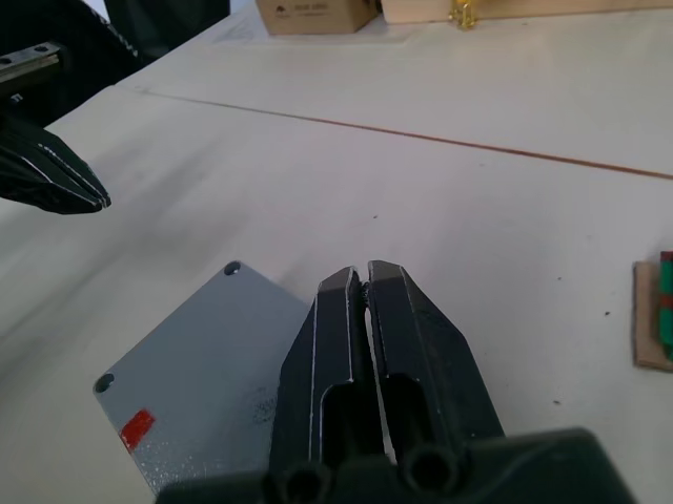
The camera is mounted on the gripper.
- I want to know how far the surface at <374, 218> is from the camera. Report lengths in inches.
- 7.9 inches.
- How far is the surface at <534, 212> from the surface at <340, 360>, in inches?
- I'd say 5.7 inches.
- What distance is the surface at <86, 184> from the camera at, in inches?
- The camera is 7.1 inches from the surface at <86, 184>.
